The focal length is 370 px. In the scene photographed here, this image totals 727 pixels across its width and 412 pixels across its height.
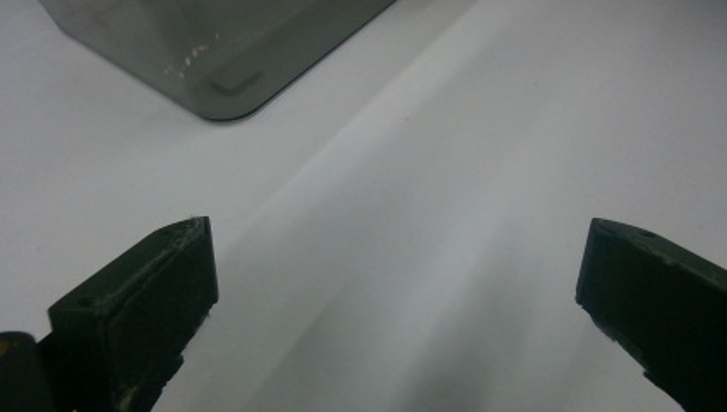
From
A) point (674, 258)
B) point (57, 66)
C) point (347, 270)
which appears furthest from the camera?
point (57, 66)

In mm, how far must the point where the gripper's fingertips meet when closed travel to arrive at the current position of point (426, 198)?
48

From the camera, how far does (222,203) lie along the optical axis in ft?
0.515

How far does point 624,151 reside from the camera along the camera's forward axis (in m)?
0.169

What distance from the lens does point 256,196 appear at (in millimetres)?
158

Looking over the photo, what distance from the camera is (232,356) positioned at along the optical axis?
0.124m

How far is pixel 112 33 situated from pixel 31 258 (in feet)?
0.357

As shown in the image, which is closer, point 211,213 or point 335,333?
point 335,333

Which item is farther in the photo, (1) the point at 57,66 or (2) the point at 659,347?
(1) the point at 57,66

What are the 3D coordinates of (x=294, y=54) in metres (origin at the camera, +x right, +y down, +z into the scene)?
(-0.039, -0.085, 0.208)

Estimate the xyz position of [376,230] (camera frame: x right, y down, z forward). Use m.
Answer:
(0.005, 0.010, 0.149)

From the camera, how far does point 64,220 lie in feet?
0.504

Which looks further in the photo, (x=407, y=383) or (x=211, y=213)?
(x=211, y=213)

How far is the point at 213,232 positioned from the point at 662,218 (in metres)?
0.182

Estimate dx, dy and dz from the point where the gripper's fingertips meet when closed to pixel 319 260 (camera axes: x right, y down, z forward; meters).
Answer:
(-0.026, 0.013, 0.029)

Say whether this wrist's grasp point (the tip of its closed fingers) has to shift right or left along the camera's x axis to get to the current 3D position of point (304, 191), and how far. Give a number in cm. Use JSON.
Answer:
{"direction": "left", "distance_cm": 3.5}

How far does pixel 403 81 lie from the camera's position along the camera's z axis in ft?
0.642

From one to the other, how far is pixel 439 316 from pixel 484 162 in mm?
74

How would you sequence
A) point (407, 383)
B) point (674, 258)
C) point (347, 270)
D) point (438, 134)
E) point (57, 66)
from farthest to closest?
point (57, 66)
point (438, 134)
point (347, 270)
point (407, 383)
point (674, 258)

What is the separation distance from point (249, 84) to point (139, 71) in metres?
0.058

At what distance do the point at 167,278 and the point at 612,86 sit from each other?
0.723 feet

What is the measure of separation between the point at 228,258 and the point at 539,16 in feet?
0.740

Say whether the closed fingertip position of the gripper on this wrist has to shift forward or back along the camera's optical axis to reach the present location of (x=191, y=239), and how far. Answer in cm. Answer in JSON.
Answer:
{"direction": "back", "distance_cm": 4.0}

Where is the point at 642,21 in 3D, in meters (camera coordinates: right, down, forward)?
(0.167, -0.111, 0.222)

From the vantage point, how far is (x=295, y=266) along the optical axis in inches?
5.56

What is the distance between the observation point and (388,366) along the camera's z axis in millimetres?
122

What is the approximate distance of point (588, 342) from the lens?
0.411 ft
